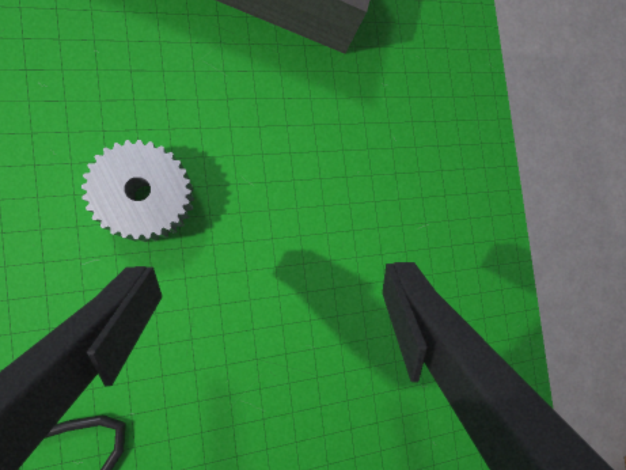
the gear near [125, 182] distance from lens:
0.15 m.
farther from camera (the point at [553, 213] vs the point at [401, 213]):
The point at [553, 213].
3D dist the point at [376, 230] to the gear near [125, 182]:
0.13 m.
